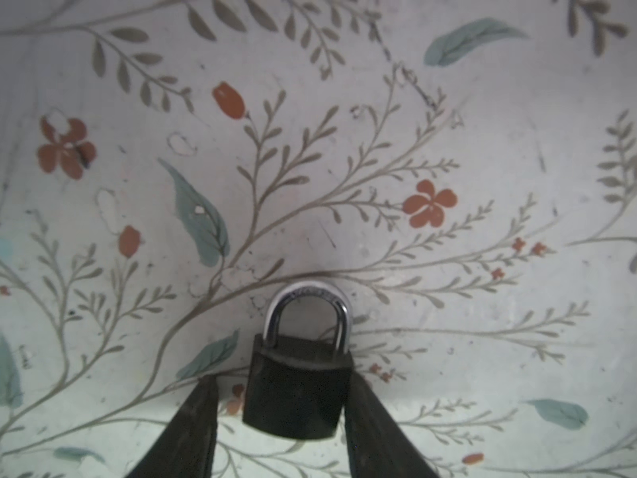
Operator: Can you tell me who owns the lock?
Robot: No, I can't tell who owns it from the photo.
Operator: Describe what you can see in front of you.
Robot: A padlock with a dark body and a shiny metal shackle lies on a pale surface patterned with leafy branches, small flowers and leaves. The tips of two dark gripper fingers reach in from the bottom edge, one on either side of the lock's body.
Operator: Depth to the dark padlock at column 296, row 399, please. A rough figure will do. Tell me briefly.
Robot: Around 83 millimeters.
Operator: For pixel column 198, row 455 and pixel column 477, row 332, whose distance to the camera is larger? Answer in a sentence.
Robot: Pixel column 477, row 332 is the more distant one.
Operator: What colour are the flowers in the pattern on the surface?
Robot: Reddish orange
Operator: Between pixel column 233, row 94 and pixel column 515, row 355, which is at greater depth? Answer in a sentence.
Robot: Pixel column 515, row 355 is farther.
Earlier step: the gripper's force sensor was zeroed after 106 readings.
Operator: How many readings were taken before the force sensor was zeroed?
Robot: It was zeroed after 106 readings.
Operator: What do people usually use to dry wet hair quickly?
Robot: A hair dryer
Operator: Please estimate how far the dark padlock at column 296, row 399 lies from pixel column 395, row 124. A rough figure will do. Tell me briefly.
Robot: About 81 millimeters.
